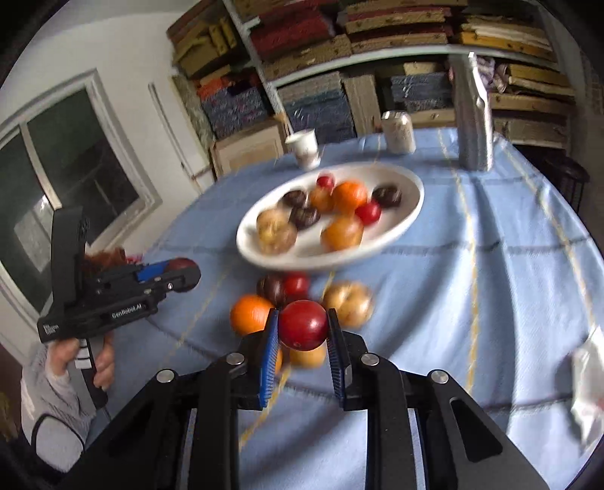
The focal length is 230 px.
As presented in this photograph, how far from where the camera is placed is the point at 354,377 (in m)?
0.07

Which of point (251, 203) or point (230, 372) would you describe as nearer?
point (230, 372)

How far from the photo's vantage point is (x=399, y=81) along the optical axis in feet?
2.93

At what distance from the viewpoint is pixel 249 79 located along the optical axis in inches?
51.36

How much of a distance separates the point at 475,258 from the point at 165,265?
0.33 m

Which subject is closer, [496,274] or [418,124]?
[496,274]

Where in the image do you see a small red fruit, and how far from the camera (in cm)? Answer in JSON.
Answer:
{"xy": [302, 323], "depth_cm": 10.4}

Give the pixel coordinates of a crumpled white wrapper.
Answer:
[587,399]

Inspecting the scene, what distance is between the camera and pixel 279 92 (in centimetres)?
117.2

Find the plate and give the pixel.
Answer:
(407, 210)

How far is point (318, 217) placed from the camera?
312mm

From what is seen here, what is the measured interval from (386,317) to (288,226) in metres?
0.15

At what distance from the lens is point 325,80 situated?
104.4 cm

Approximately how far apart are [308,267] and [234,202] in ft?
1.27

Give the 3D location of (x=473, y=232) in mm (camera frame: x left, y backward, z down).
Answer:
(-195, -215, -28)

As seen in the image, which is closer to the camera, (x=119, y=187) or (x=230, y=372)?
(x=230, y=372)

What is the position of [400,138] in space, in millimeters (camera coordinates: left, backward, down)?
(-197, -400, -241)

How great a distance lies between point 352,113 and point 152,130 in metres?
1.28

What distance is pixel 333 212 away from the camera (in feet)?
1.06

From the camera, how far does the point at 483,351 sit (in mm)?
128
